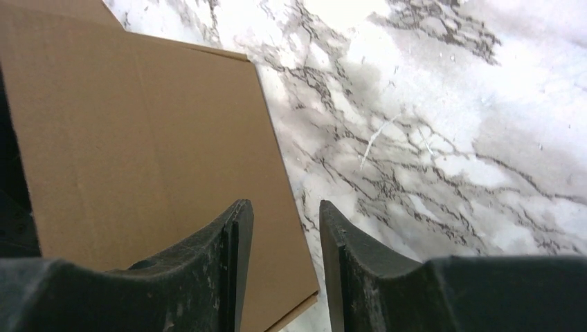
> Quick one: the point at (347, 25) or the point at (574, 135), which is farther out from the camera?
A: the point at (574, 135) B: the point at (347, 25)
B
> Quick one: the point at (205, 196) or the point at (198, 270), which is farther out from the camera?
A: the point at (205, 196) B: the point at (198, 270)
A
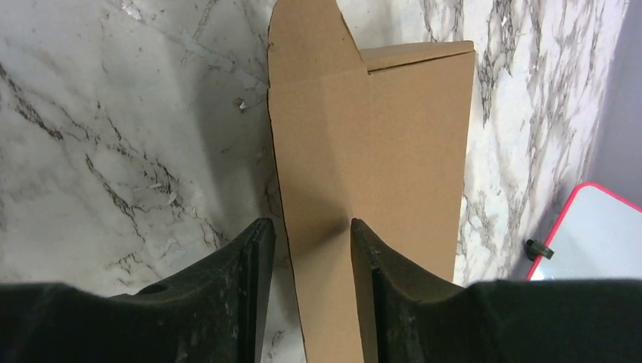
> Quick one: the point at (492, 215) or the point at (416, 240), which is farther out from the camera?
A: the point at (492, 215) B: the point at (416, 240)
A
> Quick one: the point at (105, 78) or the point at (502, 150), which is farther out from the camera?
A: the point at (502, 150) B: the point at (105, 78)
A
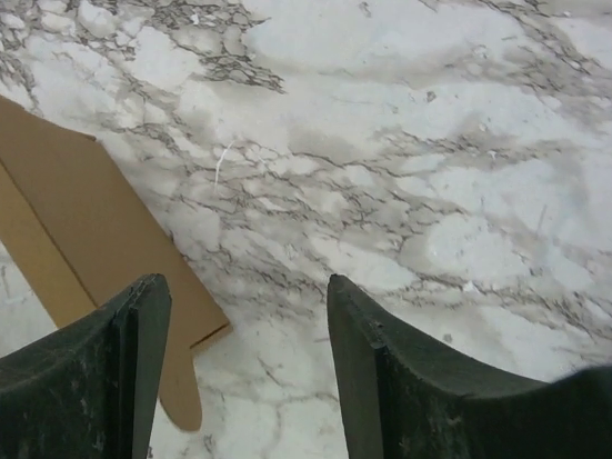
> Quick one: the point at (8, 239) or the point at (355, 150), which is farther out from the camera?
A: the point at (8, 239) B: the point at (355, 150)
B
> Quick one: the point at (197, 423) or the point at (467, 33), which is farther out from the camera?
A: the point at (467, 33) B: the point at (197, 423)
A
